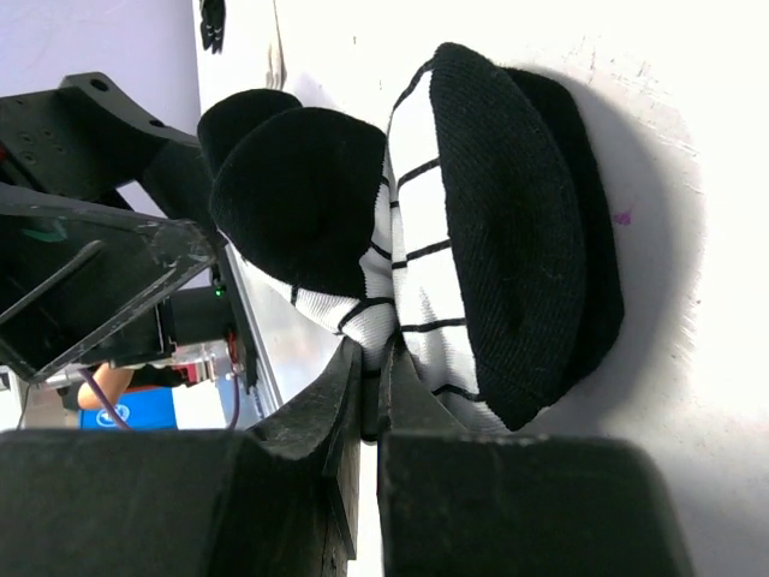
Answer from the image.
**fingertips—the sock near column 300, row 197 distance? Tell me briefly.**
That's about 5.3 cm.

